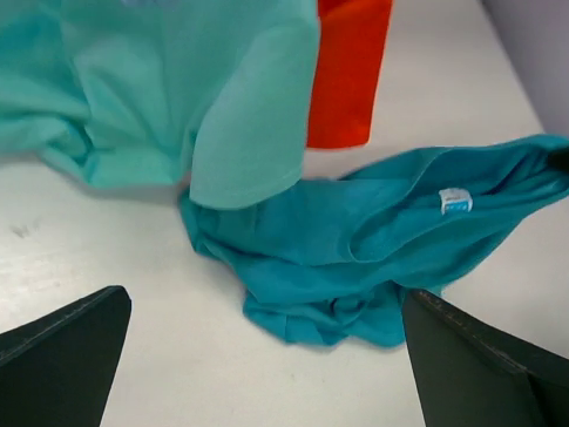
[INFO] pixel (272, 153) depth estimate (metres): 0.349
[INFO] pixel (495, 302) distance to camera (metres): 0.620
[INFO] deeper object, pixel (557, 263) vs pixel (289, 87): pixel (557, 263)
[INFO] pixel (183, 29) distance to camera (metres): 0.370
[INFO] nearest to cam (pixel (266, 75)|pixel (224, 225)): pixel (266, 75)
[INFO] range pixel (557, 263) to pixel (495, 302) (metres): 0.157
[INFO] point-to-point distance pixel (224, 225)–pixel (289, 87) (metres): 0.214
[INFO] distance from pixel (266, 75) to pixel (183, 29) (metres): 0.105
